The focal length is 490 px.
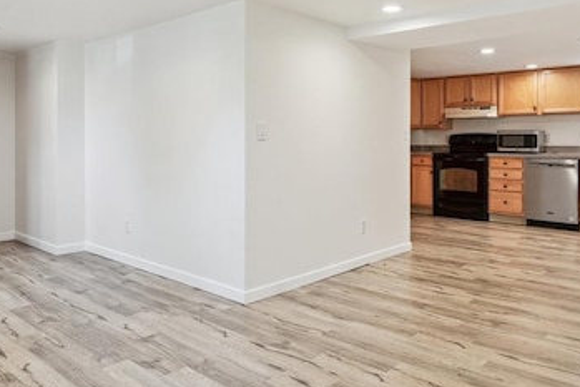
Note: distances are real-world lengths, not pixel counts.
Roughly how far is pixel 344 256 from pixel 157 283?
161cm

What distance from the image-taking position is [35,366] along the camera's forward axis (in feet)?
8.49

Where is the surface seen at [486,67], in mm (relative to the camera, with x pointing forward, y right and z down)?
(6531, 2642, -1718)

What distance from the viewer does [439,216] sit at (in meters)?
7.48

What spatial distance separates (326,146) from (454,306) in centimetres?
156

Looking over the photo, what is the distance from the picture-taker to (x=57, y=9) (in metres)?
3.60

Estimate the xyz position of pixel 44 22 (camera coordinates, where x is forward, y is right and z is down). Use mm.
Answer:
(4022, -2084, -1455)

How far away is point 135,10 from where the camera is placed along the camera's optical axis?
11.9 ft

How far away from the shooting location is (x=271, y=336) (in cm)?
299

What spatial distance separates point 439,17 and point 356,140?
1.27 m

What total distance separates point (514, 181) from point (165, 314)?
523 centimetres

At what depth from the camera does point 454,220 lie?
7203 mm

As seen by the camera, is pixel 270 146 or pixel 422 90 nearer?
pixel 270 146

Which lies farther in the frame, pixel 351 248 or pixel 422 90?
pixel 422 90

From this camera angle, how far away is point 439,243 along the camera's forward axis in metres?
5.61

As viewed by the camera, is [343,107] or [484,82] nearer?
[343,107]

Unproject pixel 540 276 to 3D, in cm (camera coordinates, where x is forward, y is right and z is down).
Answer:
(425, 211, 68)

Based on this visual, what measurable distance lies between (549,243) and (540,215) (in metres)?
1.04

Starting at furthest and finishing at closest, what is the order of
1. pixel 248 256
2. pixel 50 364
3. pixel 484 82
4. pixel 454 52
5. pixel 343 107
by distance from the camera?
pixel 484 82 > pixel 454 52 > pixel 343 107 > pixel 248 256 > pixel 50 364

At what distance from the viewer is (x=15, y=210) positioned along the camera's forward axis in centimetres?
572

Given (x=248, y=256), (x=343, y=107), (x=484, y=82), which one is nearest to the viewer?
(x=248, y=256)

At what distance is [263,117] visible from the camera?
353 centimetres

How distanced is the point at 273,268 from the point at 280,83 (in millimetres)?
1383
